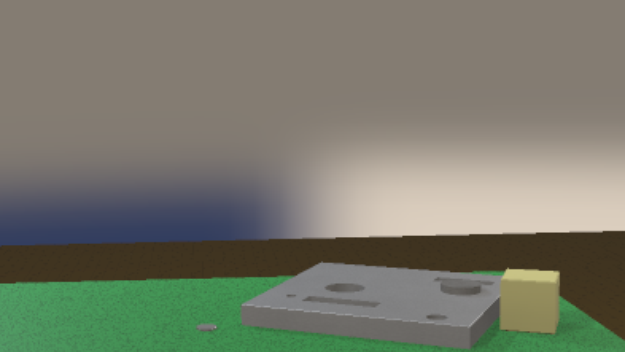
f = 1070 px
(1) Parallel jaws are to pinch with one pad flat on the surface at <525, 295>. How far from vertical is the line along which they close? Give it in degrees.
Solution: 90
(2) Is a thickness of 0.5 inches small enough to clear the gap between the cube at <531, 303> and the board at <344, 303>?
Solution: No
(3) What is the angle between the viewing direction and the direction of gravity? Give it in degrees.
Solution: 83
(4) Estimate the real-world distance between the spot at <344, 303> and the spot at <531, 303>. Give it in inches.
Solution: 6.5
